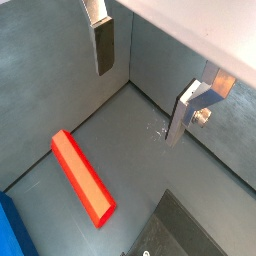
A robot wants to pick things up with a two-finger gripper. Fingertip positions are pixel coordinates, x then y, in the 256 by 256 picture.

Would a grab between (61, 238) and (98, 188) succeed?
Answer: No

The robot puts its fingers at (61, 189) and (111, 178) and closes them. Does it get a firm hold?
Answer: Yes

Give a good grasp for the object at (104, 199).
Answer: [[67, 191], [95, 162]]

